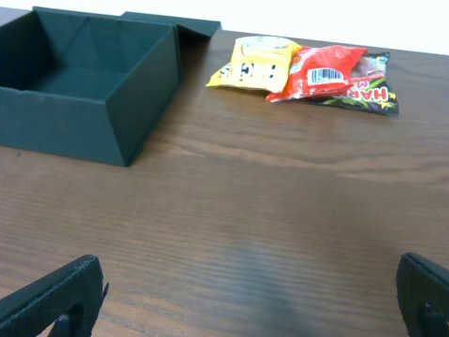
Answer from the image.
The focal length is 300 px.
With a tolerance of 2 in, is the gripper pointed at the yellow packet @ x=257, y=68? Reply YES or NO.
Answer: YES
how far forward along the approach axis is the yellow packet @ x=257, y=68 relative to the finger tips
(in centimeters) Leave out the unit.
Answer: 35.3
